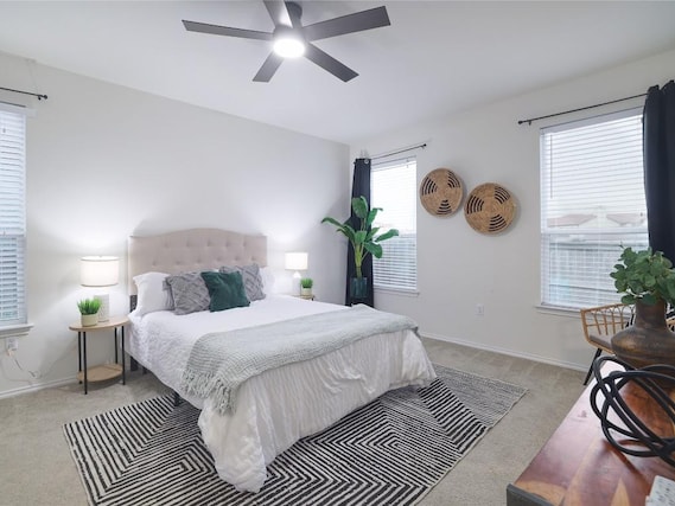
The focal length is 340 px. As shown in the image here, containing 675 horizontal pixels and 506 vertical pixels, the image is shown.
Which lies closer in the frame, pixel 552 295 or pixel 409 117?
pixel 552 295

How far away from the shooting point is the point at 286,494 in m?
1.68

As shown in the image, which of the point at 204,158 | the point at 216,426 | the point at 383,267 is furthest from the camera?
the point at 383,267

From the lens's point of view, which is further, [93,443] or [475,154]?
[475,154]

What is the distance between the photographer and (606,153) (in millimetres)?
3195

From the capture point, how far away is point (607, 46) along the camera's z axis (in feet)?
9.06

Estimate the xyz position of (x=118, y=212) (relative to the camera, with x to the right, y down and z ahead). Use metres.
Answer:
(-2.10, -0.38, 3.17)

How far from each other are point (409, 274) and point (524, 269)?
1.41 metres

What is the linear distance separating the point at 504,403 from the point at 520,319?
130 centimetres

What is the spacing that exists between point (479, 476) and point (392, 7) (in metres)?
2.82

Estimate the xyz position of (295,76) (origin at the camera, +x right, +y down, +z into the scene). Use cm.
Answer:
(-38, -161, 310)

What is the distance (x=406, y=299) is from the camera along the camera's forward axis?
15.3 ft

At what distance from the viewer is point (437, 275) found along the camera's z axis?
433 cm

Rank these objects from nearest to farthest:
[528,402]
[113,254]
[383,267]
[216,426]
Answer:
[216,426] → [528,402] → [113,254] → [383,267]

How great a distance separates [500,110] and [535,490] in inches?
153

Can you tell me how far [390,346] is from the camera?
2650 millimetres

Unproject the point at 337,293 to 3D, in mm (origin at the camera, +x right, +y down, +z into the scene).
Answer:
(-10, 614, 5216)

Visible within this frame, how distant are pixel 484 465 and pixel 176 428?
1.91 m

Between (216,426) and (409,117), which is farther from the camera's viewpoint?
(409,117)

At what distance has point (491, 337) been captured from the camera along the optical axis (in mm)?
3884

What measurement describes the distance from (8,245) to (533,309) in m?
4.80

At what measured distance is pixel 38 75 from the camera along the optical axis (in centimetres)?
275

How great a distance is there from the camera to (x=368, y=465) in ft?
6.23
